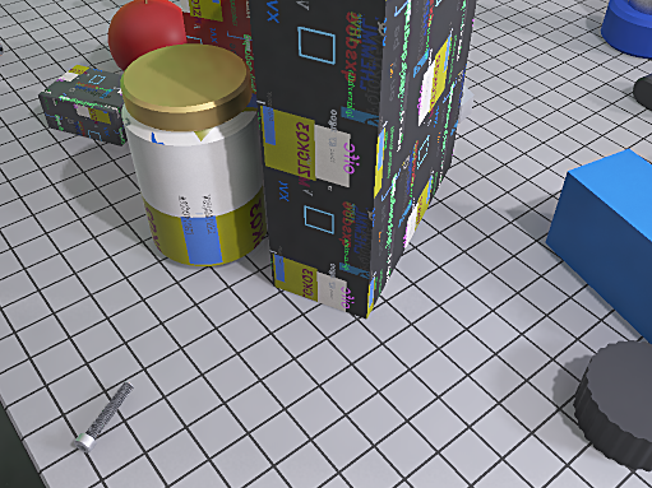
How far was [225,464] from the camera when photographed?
1.079 ft

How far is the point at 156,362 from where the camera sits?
37.1 cm

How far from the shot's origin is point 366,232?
343mm

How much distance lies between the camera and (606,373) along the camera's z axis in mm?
332

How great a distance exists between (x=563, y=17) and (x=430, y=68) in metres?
0.380

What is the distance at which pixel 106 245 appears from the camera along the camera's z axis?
43.5 centimetres

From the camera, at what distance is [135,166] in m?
0.382

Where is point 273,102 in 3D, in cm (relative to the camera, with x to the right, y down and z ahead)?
(-2.4, -6.5, 31.4)

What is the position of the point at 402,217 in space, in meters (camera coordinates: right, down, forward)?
(0.044, -0.016, 0.395)

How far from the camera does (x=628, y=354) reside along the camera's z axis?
34.0 cm

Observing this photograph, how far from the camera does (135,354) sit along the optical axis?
14.75 inches

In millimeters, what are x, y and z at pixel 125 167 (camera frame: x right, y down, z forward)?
(-142, -54, 490)

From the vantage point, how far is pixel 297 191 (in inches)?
13.61

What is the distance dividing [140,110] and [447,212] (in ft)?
0.692
